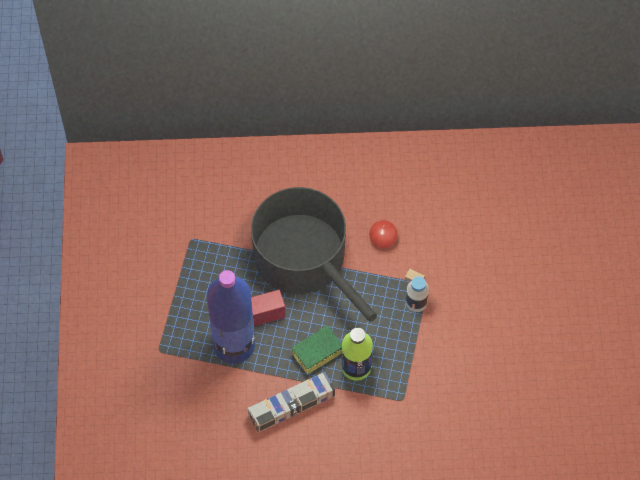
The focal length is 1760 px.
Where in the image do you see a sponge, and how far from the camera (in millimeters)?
(317, 349), 3645 millimeters

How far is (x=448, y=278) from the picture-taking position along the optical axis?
3759mm

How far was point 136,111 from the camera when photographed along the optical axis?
3937 millimetres

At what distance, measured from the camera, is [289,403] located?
358.1 centimetres

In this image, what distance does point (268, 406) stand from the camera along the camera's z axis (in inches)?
140.88

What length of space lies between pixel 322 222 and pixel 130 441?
0.64 m

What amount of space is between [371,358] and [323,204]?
367 millimetres

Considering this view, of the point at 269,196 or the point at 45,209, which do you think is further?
the point at 45,209

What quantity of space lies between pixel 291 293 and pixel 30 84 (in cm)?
166.7

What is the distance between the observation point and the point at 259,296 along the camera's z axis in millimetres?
3676

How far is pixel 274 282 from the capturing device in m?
3.72

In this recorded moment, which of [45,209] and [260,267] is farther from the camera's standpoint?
[45,209]

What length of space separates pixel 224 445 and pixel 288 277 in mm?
374

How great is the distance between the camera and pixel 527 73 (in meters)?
3.86

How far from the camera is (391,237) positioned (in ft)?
12.31

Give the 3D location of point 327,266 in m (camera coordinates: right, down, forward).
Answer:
(0.016, 0.055, 3.640)

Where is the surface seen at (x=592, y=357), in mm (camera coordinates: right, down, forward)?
(568, 245, 3671)
